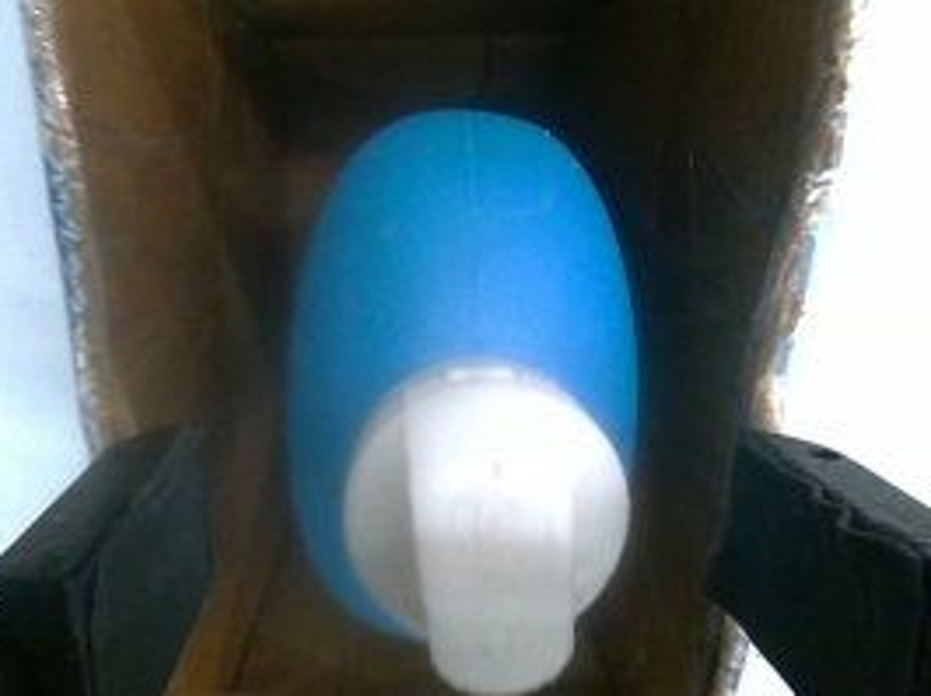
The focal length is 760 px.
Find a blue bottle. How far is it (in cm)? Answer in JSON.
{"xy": [467, 299], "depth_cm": 10.0}
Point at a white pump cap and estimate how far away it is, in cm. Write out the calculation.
Pixel: (488, 526)
Edge pixels: (392, 616), (590, 418)
Size in pixels = sqrt((590 - 392)^2 + (616 - 418)^2) = 280 px
Actual size: about 3.1 cm
Distance = focal length * actual size / size in pixels = 760 * 3.1 / 280 = 8.4 cm
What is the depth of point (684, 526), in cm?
13.0
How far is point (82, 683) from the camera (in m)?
0.066
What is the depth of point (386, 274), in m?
0.104
